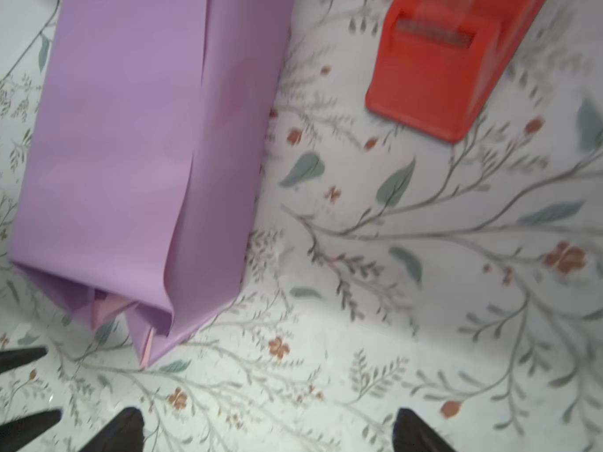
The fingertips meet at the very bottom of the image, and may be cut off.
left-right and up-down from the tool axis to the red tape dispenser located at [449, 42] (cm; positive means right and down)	(7.3, -10.8)
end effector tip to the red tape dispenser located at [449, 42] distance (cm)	15.5
